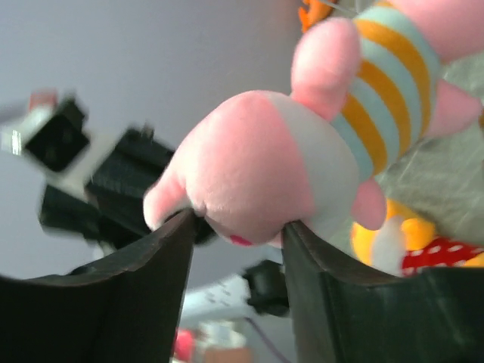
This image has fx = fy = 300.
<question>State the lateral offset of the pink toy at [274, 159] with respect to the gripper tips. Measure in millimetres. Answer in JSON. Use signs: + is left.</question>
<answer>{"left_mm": -16}</answer>
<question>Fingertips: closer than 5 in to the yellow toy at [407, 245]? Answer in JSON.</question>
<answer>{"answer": false}</answer>
